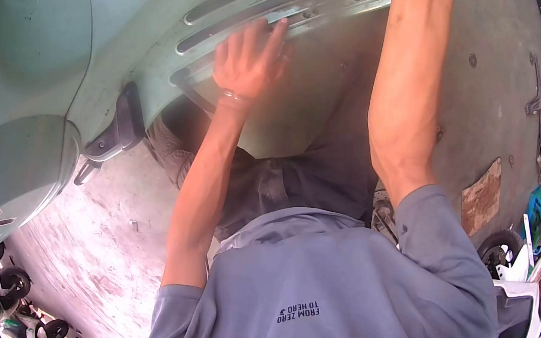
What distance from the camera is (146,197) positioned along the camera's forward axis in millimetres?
792

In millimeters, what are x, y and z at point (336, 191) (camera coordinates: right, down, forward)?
(134, 46, 456)

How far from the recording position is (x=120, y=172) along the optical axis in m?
0.742

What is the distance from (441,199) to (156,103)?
397 millimetres

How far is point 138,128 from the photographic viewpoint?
305 millimetres

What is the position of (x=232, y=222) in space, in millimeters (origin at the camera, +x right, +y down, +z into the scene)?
(-78, 113, 470)

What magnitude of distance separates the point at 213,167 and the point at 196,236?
4.10 inches

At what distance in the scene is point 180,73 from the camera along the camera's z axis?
29.9 centimetres

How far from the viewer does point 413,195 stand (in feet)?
0.721

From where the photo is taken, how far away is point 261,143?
2.396 ft

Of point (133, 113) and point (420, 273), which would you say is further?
point (133, 113)

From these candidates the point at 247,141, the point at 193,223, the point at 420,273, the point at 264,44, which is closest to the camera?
the point at 420,273

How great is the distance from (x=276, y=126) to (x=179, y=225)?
478mm

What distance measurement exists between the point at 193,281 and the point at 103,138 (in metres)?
0.270

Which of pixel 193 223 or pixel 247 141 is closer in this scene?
pixel 193 223

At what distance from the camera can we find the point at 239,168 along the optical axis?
1.646ft

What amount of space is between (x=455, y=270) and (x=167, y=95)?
1.394 ft

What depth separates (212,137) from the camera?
343 millimetres

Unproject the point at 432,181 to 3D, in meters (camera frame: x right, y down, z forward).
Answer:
(0.196, 0.016, 0.229)

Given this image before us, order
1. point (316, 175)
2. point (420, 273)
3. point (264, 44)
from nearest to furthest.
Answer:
point (420, 273) < point (264, 44) < point (316, 175)

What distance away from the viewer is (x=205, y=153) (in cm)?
33.8

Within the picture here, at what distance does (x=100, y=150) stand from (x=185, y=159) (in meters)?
0.177
